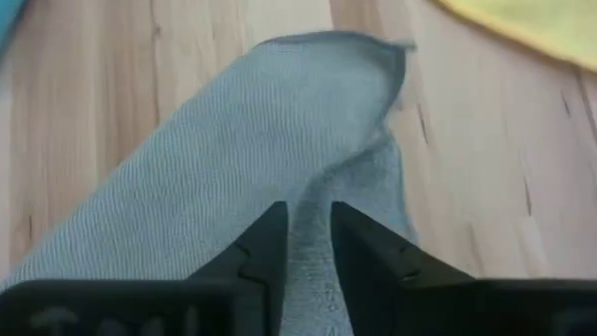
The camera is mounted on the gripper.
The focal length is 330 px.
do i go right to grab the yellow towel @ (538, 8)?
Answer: yep
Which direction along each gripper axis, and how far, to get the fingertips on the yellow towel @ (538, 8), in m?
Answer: right by 0.13 metres, up by 0.07 metres and forward by 0.10 metres
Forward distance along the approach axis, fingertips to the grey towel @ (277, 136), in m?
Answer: 0.06 metres
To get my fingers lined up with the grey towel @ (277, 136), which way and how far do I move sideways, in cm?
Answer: left by 1 centimetre
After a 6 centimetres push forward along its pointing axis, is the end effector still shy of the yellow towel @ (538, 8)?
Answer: yep
